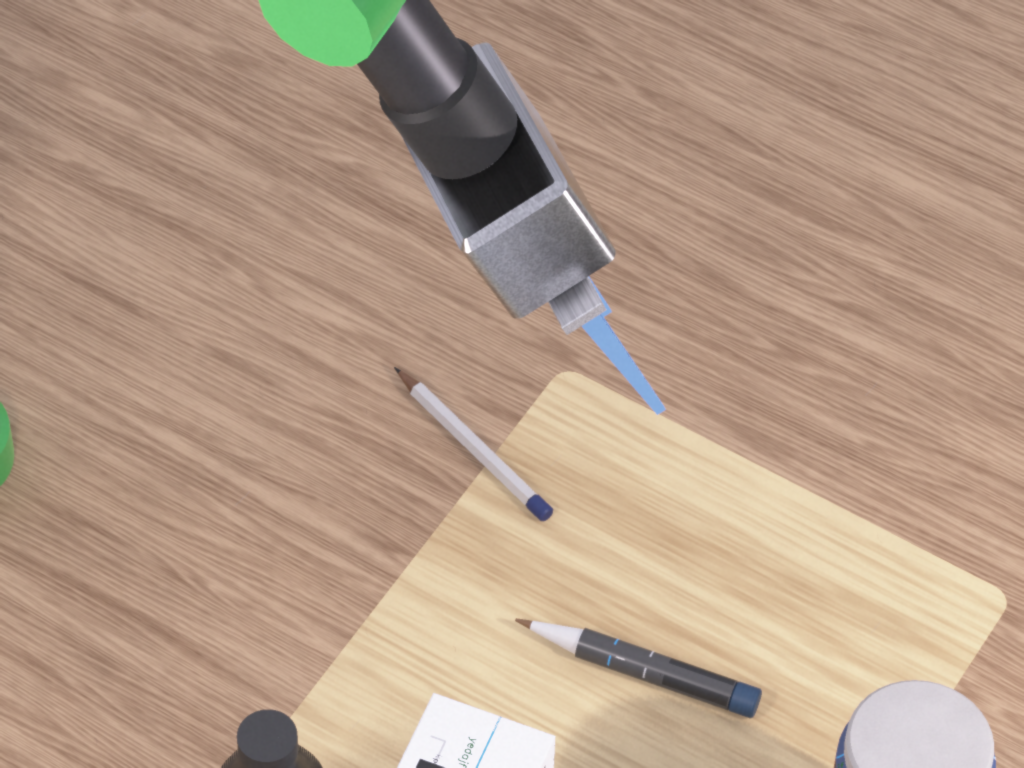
how far away is the marker at column 652, row 667 from the camera in this shot
(Unit: meters) No need to be exact. Return JSON.

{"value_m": 2.0}

Is the pencil at column 477, row 447 nearer the camera than the spot at column 232, row 763 is? Return JSON.

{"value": false}

Please tell me the depth of the spot at column 278, row 55 as seen from the camera. (Unit: meters) No need to be exact. Return JSON.

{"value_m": 2.3}

